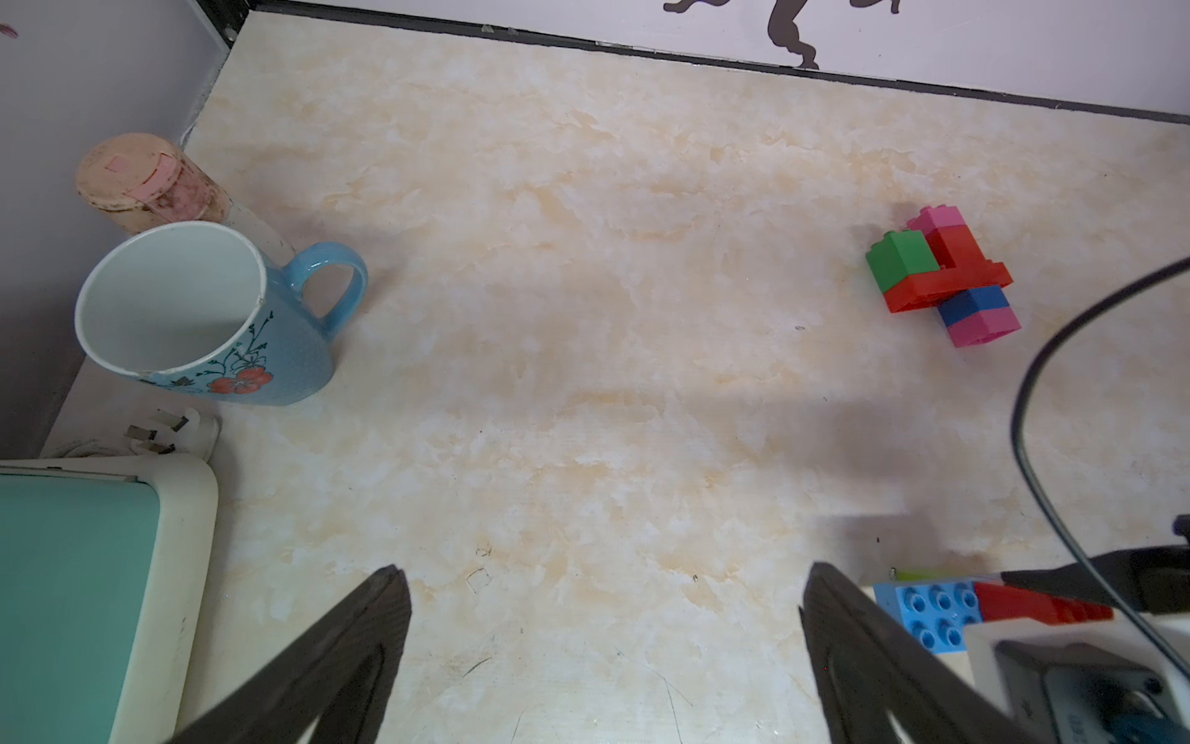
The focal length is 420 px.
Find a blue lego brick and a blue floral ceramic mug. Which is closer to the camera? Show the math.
Blue lego brick: at (985, 298), depth ≈ 34.3 cm
Blue floral ceramic mug: at (192, 316), depth ≈ 24.4 cm
Depths: 24.4 < 34.3
Closer: blue floral ceramic mug
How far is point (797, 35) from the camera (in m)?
0.47
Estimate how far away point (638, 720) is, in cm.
25.1
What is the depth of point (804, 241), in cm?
38.4
